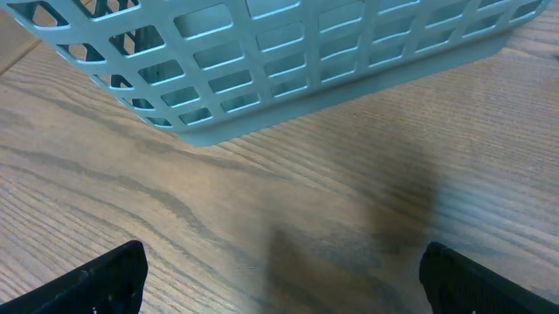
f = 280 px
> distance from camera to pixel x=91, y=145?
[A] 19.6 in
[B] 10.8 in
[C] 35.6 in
B
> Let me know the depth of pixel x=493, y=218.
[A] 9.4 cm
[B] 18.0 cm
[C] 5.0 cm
B
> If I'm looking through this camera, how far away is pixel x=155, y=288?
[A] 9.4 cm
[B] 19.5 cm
B
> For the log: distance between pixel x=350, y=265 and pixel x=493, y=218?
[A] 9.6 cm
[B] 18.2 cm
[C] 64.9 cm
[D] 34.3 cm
A
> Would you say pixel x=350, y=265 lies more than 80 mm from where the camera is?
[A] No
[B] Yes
B
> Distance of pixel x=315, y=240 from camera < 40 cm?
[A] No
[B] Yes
B
